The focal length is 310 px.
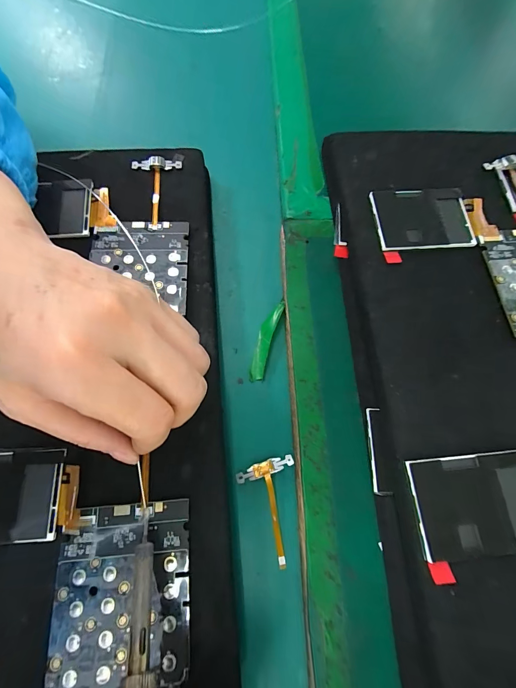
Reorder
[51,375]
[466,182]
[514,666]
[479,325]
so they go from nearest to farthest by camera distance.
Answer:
[51,375]
[514,666]
[479,325]
[466,182]

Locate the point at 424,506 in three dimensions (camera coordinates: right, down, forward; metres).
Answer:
(0.078, 0.076, 0.146)

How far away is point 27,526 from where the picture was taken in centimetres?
15.3

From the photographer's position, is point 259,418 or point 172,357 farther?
point 259,418

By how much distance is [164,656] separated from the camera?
13.8cm

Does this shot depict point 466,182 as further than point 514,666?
Yes

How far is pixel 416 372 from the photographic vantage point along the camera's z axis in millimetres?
170

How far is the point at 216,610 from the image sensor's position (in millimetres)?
151

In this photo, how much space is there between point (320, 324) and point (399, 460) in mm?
91

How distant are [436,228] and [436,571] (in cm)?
18.7

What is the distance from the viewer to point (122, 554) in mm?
150

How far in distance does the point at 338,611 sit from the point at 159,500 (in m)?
0.105

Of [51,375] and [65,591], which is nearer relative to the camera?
[51,375]

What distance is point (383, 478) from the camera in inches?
6.29

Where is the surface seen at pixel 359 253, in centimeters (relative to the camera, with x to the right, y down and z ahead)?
(6.4, -5.7, 19.6)

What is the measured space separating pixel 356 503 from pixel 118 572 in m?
0.124

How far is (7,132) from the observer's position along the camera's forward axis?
0.169 metres

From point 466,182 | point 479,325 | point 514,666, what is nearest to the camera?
point 514,666

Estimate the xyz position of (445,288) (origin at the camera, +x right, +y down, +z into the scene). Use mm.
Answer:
(112, -33, 186)

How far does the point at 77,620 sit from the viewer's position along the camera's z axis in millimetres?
142

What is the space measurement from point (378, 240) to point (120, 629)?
0.245m

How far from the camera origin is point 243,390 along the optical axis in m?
0.207

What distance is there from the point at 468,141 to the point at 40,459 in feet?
1.134
